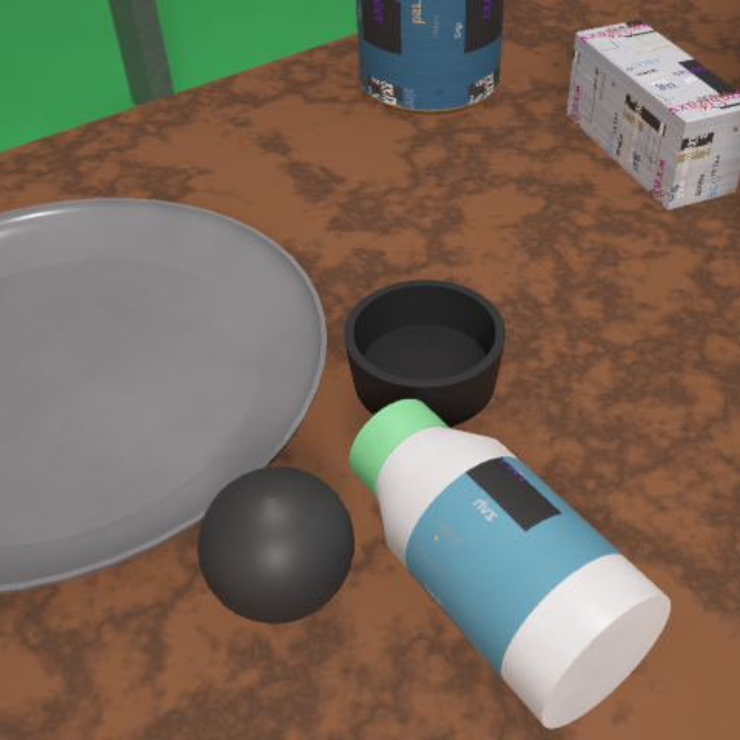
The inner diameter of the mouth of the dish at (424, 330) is 1.9 inches.
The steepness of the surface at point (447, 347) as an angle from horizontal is 0°.
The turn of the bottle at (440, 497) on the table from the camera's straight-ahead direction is 32°.
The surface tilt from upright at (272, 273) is 61°.
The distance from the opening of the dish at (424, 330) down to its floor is 0.7 inches.
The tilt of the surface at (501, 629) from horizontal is 63°.
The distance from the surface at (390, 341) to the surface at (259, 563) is 4.9 inches.
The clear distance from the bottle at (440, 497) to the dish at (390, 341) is 0.5 inches.
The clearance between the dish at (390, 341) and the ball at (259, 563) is 1.9 inches.
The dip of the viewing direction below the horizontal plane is 44°.
